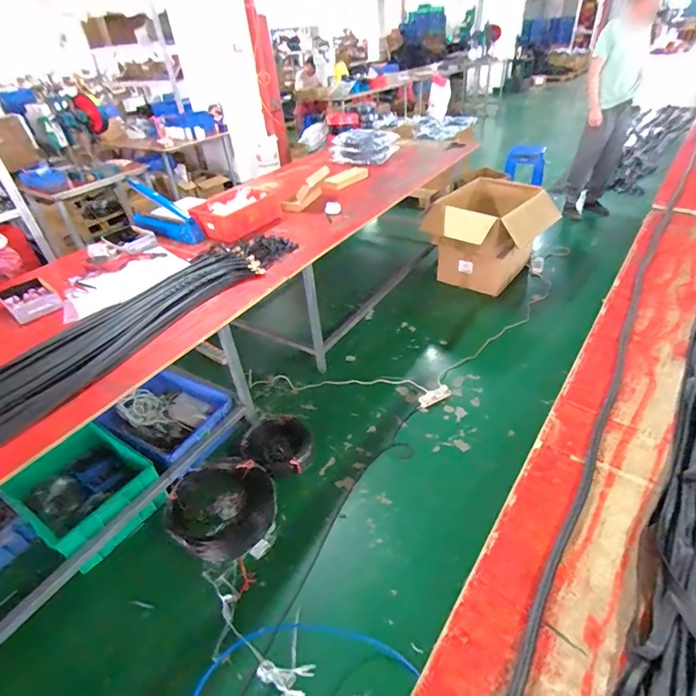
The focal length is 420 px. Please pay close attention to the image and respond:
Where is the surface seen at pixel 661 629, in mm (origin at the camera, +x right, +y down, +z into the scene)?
(492, 442, 652)

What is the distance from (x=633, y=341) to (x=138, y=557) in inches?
72.96

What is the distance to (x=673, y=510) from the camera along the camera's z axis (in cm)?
81.6

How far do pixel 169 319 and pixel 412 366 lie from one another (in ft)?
4.251

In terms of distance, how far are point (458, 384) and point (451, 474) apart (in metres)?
0.601

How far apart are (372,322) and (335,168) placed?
1037 millimetres

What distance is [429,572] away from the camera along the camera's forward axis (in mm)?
1374

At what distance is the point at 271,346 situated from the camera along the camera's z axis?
7.769ft

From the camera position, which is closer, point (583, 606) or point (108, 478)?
point (583, 606)

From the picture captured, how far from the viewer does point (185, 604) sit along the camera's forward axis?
1.435m

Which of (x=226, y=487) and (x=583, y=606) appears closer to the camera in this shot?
(x=583, y=606)

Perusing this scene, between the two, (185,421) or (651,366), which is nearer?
(651,366)

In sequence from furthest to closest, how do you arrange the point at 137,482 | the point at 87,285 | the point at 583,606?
the point at 87,285 → the point at 137,482 → the point at 583,606

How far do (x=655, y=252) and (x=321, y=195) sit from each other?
64.48 inches

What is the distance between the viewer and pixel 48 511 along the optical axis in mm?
1585

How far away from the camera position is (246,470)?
5.778 ft

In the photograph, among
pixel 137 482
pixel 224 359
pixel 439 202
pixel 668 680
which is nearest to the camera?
pixel 668 680

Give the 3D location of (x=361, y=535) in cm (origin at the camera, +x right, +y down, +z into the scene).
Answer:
(5.1, 71.3, 157.7)

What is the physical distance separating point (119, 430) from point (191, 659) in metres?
0.929

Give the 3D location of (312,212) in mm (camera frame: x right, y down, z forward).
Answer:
(-198, -760, 2326)

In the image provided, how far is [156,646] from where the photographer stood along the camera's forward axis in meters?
1.341

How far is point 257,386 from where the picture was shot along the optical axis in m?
2.278

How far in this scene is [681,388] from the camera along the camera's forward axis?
107.5 cm
